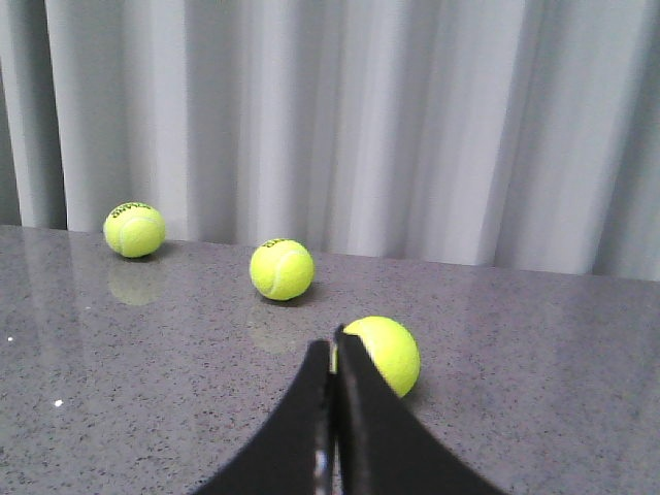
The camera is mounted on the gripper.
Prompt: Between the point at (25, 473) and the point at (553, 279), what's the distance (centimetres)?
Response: 61.0cm.

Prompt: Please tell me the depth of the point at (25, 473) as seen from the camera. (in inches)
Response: 12.3in.

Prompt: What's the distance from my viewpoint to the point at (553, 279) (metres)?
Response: 0.674m.

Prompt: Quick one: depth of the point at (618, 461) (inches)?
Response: 14.3in.

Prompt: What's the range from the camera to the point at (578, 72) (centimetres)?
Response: 62.7cm.

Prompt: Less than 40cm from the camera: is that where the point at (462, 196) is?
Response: No.

